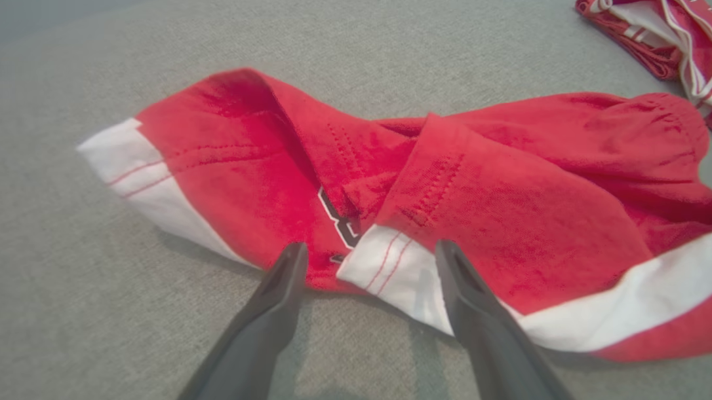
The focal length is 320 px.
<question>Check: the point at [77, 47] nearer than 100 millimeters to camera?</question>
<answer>Nope.</answer>
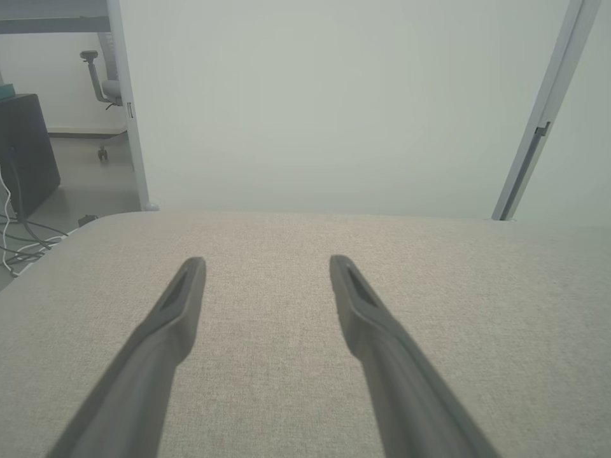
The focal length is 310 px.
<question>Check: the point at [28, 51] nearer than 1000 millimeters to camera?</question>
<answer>Nope.</answer>
